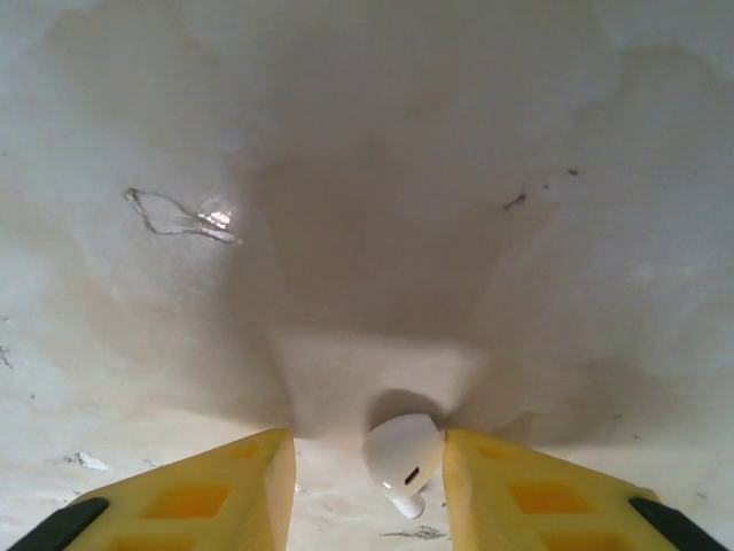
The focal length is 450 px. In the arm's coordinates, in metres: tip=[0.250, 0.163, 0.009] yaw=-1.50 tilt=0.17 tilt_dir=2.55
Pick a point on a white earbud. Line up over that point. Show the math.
White earbud: pixel (404, 450)
Where the gripper would land: (370, 450)
Error right in the image: about 0.006 m
Error up in the image: about 0.006 m
Image right, in the arm's axes = (cos(yaw), sin(yaw)) = (cos(-1.50), sin(-1.50)) = (0.071, -0.997)
Image up, in the arm's axes = (-sin(yaw), cos(yaw)) = (0.997, 0.071)
Move = error right * image right + error up * image up = 0.006 * (0.071, -0.997) + 0.006 * (0.997, 0.071) = (0.006, -0.006) m
Target = tip + move = (0.250, 0.163) + (0.006, -0.006) = (0.256, 0.157) m
Distance to move = sqrt(0.006^2 + (-0.006)^2) = 0.008 m
Already lined up (within 0.02 m)? 0.008 < 0.02, so yes
